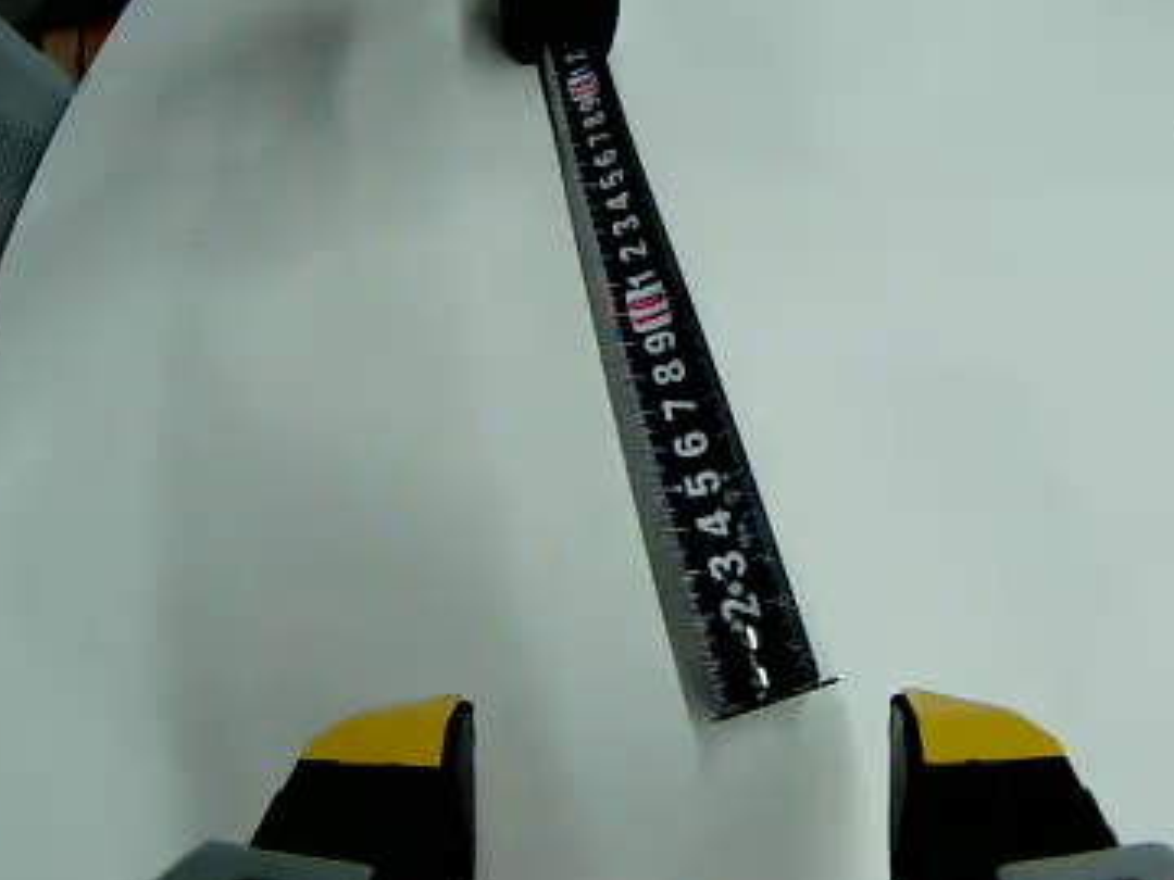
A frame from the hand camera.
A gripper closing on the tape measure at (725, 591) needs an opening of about 27 mm.
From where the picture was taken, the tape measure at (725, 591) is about 141 mm away.
